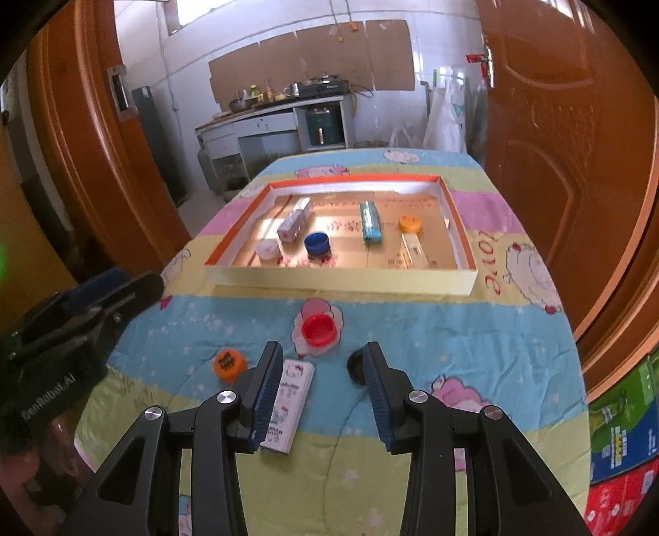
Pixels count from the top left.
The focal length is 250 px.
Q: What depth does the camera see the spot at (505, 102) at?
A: Looks like 55.0cm.
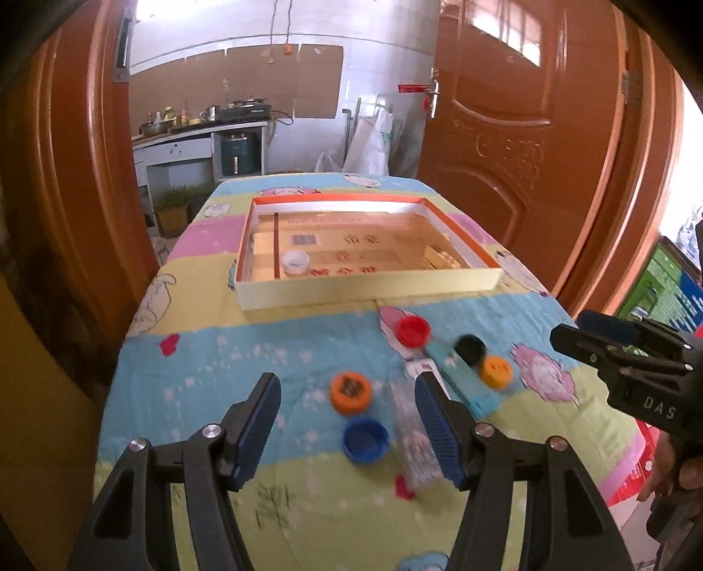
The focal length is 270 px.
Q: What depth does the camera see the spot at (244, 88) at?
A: Looks like 140.3cm.
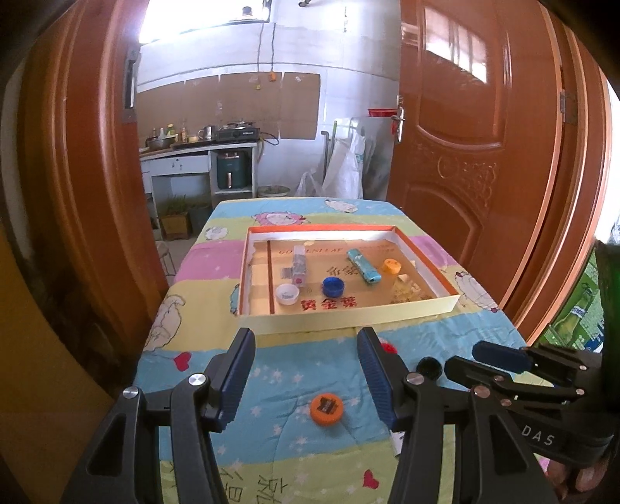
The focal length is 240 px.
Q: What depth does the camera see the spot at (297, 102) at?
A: Looks like 172.4cm.
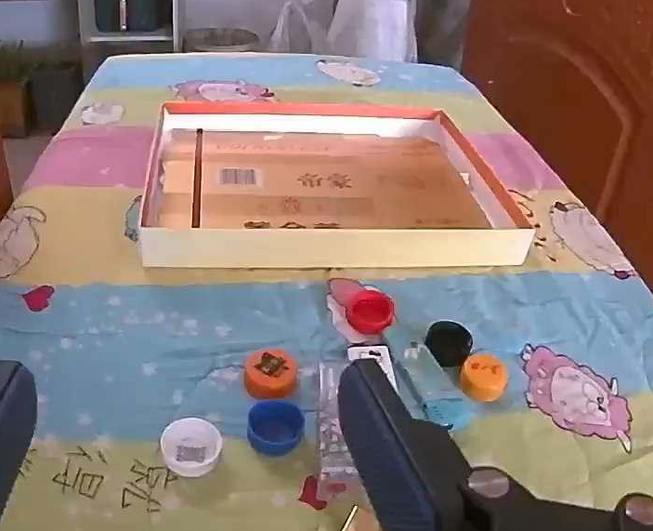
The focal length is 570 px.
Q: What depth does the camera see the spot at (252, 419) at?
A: Looks like 29.1cm.
